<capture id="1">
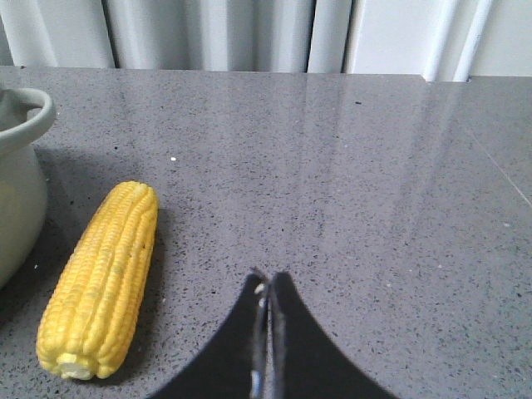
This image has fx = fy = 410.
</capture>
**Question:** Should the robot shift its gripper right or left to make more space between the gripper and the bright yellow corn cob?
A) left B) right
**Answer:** B

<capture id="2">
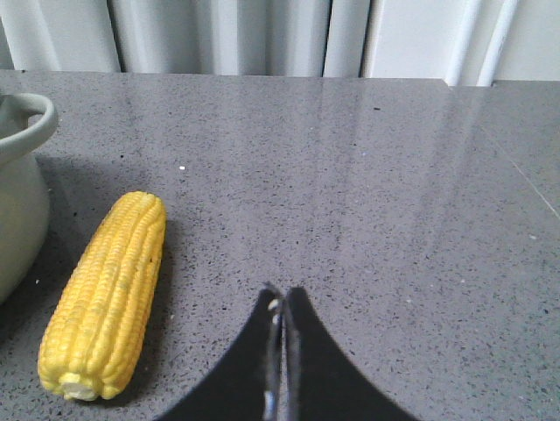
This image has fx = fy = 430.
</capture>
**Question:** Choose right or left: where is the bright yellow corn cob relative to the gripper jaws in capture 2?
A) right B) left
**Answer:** B

